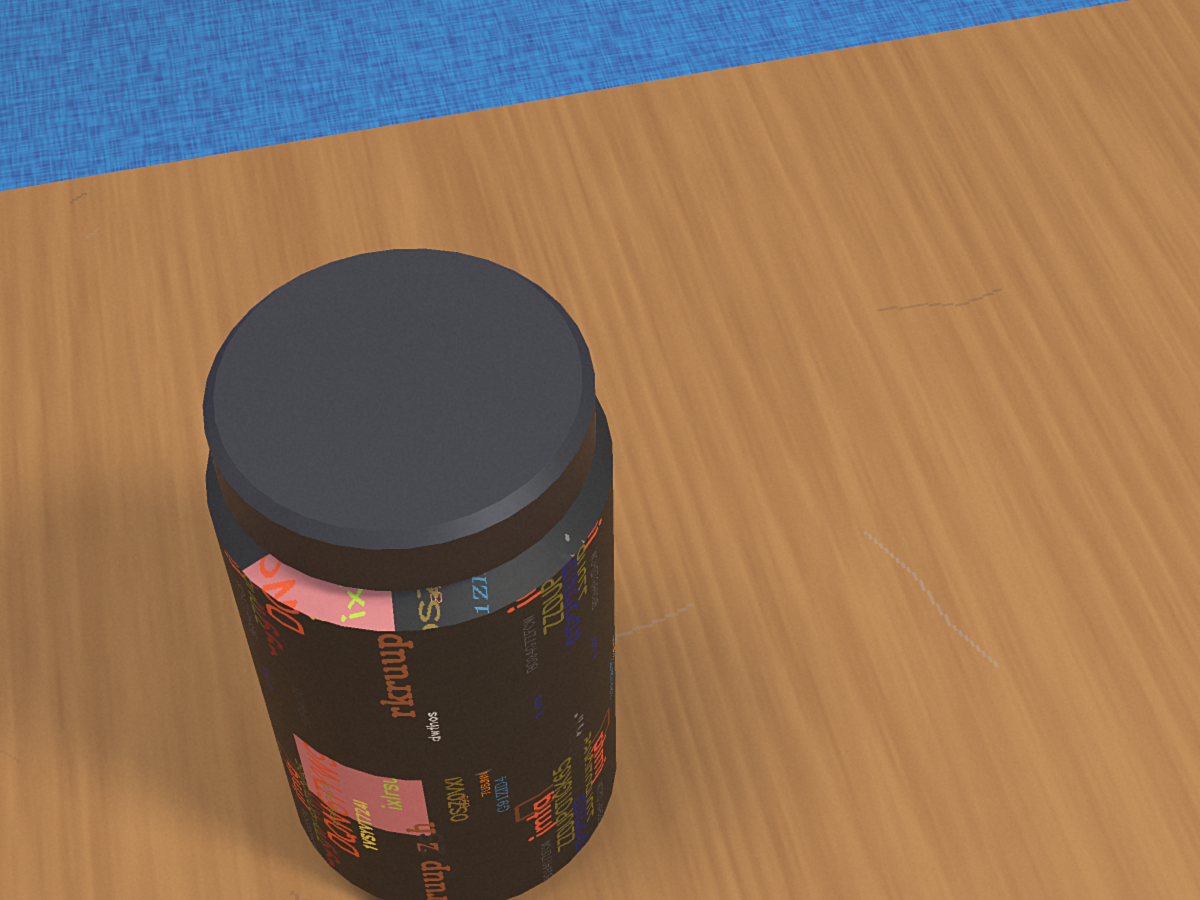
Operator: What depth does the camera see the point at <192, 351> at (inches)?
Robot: 18.6 in
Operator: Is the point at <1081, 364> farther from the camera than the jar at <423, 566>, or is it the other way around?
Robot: the point at <1081, 364>
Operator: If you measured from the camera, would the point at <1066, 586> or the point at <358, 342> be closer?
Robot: the point at <358, 342>
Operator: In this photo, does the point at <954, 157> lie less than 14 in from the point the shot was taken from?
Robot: no
